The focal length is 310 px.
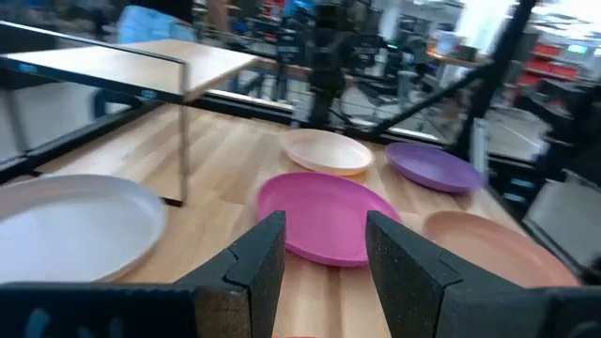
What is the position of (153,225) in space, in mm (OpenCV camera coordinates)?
(-169, 61, 343)

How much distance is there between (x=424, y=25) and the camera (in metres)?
3.85

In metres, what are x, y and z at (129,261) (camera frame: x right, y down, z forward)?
(-0.160, 0.083, 0.279)

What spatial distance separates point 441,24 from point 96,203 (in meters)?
4.46

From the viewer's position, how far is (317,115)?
72.9 cm

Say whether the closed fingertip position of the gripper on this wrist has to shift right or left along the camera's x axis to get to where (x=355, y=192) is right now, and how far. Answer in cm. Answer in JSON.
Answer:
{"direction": "right", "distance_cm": 7.3}

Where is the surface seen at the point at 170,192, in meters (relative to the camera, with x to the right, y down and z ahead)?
(-0.179, 0.027, 0.412)

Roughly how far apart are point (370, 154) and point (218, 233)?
1.223 feet

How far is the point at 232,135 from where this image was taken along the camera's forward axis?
2.070 feet

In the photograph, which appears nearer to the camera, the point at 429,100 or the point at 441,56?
the point at 429,100

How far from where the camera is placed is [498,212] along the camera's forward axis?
21.51 inches

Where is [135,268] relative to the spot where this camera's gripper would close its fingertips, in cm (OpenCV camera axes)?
(-17.1, 7.5, 18.1)

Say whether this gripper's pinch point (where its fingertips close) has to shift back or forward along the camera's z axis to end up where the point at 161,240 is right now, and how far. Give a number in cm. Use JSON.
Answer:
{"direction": "forward", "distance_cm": 22.0}

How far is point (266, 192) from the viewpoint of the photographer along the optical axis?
421 mm

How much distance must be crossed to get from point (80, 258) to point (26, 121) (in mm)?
2961

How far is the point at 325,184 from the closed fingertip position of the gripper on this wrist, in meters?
0.38

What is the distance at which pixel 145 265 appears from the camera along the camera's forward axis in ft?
0.97

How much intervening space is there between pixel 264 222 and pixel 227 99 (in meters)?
0.73

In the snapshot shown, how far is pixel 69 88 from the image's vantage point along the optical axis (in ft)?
10.57

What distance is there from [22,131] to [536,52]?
18.855 ft

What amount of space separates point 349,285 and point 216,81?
31.5 cm

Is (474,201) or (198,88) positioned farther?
(474,201)

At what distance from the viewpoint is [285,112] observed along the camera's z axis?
762 mm

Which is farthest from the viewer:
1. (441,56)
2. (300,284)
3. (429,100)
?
(441,56)

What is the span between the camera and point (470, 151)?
28.02 inches

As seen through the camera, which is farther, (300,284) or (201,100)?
(201,100)

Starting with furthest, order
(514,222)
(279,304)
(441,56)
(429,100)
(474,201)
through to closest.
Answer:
(441,56)
(429,100)
(474,201)
(514,222)
(279,304)
